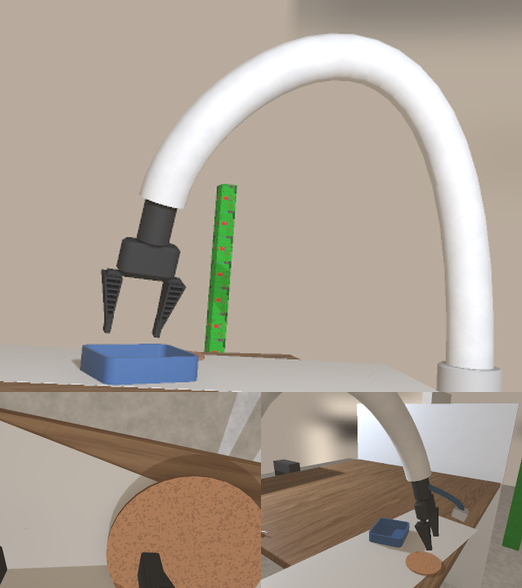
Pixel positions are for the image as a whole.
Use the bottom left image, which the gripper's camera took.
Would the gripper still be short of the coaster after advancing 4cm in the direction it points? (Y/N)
N.

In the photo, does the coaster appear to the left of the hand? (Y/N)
N.

